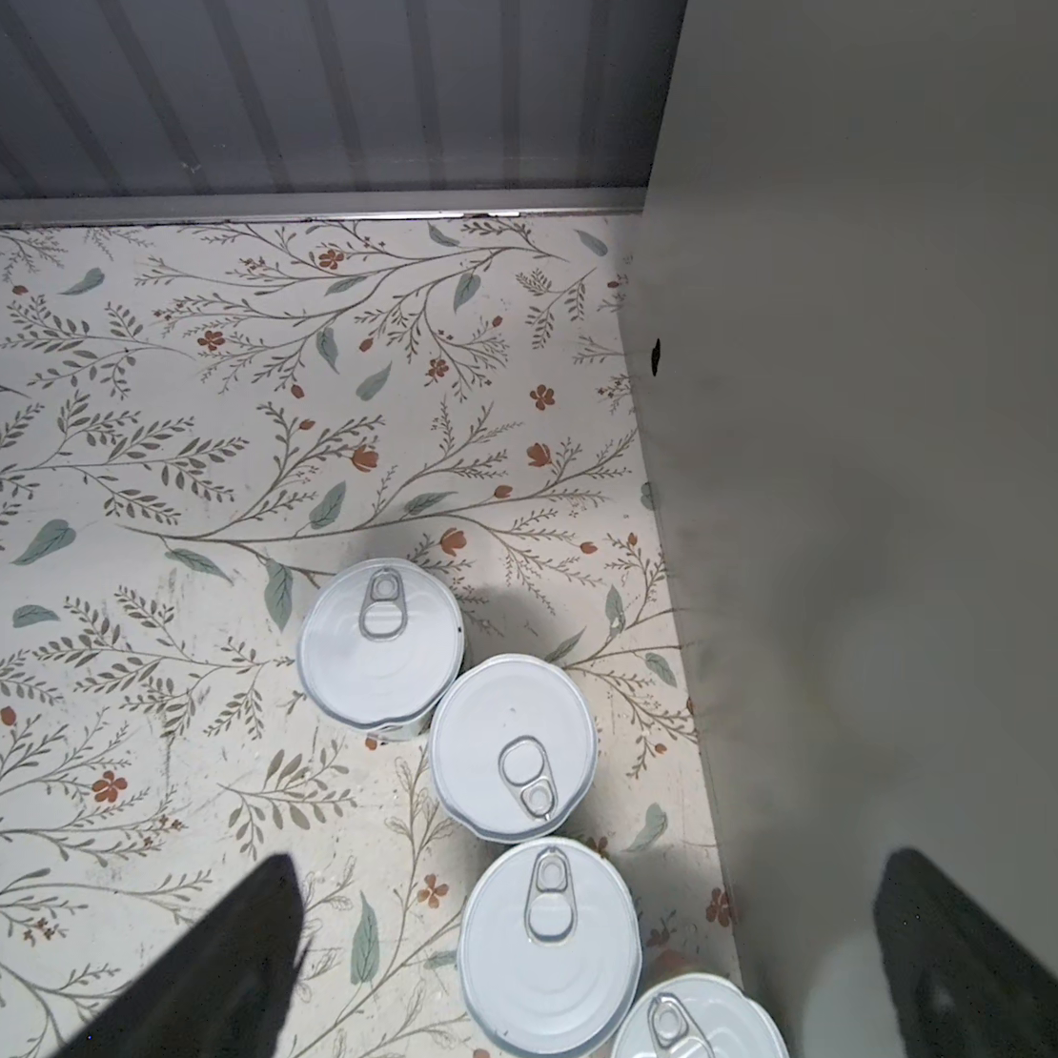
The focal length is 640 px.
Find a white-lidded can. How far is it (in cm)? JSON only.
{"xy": [382, 626], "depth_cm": 29.8}
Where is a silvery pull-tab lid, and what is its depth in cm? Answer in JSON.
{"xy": [516, 725], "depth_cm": 29.0}
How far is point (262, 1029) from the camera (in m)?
0.08
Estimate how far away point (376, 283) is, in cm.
43.8
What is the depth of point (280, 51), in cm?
39.7
